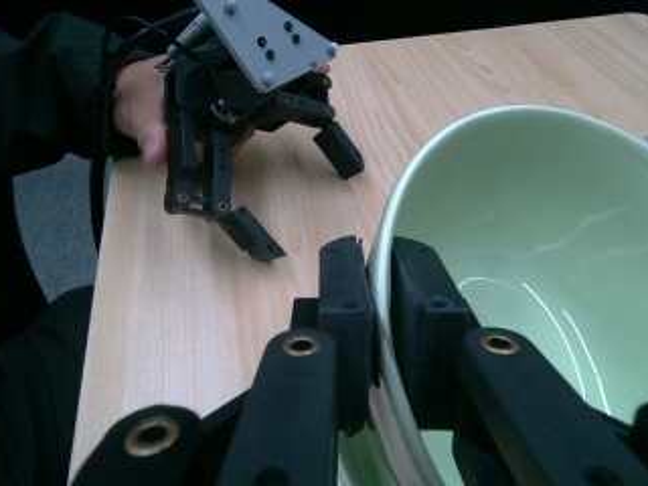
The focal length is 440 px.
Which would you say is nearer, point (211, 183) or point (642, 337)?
point (642, 337)

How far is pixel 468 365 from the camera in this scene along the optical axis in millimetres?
63

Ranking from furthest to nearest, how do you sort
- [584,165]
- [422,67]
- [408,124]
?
[422,67] → [408,124] → [584,165]

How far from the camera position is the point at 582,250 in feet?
0.50

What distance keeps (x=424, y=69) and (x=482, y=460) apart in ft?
1.43

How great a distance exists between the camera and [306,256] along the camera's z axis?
28.7 centimetres

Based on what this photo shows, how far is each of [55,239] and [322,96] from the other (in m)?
1.11

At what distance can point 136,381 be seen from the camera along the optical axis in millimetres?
236

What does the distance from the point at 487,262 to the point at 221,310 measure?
15.9 cm

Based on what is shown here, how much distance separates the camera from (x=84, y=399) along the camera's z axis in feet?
0.76

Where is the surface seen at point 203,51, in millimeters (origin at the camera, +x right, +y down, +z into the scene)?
(-62, -98, 228)

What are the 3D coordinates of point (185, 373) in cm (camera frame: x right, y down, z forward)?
(-7.4, 7.0, 23.8)

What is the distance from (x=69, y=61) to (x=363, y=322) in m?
0.31

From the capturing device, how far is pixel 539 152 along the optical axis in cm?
13.5

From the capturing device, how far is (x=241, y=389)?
230mm

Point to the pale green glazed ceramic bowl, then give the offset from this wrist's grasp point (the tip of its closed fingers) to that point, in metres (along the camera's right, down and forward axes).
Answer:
(568,294), offset (0.077, 0.013, 0.047)

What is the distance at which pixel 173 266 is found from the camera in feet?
0.94
